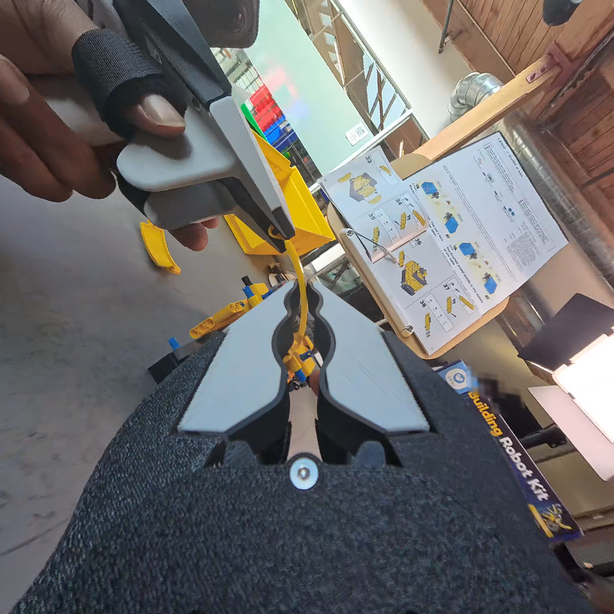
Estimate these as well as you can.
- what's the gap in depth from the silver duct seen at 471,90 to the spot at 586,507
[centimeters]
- approximately 79 cm
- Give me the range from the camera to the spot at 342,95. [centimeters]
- approximately 390 cm
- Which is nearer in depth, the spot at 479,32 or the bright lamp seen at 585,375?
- the bright lamp seen at 585,375
